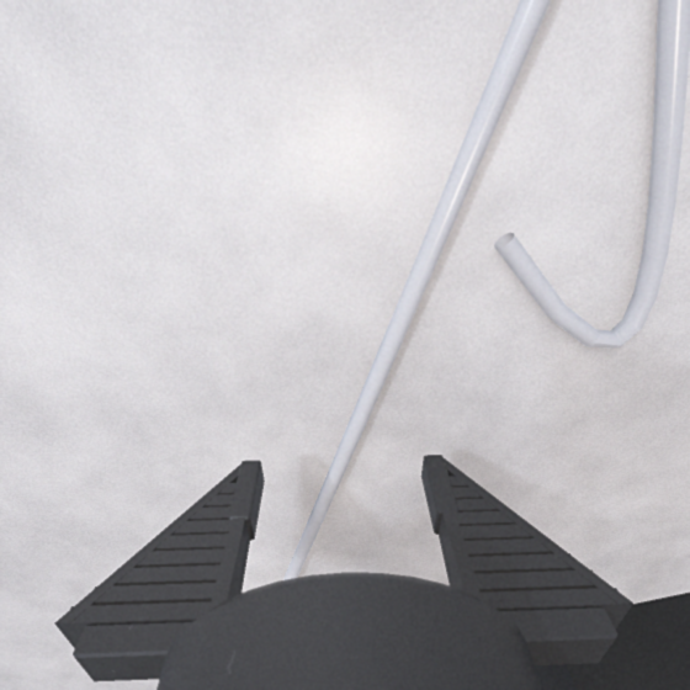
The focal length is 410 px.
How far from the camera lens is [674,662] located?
44.0 centimetres

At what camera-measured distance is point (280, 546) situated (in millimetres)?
191

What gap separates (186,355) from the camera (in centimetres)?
13.5

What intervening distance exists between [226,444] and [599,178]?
14.6 centimetres

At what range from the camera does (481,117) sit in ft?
0.313

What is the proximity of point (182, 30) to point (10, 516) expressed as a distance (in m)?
0.197

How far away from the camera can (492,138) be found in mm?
103

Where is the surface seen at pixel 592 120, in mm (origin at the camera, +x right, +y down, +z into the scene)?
(60, -55, 101)

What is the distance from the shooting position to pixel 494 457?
0.532 ft

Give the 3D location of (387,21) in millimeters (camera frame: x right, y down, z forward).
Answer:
(9, -70, 90)

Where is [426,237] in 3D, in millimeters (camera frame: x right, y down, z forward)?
(22, -29, 111)

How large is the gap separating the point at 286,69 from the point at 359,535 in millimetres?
177

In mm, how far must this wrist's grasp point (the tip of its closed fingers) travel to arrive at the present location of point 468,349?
56

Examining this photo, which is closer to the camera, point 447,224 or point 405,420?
point 447,224

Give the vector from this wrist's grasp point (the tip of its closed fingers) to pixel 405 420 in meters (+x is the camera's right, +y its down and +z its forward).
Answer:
(0.023, -0.010, 0.023)

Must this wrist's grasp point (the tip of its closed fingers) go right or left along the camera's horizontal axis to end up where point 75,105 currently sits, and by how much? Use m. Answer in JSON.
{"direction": "left", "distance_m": 0.063}

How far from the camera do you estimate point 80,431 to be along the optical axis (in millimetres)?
151

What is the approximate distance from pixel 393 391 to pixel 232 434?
0.203ft

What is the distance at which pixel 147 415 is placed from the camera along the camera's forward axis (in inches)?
5.82

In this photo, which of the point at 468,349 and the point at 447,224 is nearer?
the point at 447,224

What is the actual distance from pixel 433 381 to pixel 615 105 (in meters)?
0.089

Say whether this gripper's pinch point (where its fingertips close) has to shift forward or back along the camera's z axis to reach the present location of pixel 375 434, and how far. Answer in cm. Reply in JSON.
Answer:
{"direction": "forward", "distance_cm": 2.6}

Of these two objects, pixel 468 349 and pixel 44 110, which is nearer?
pixel 44 110

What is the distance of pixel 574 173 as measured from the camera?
107 mm

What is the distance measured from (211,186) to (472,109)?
0.067 meters
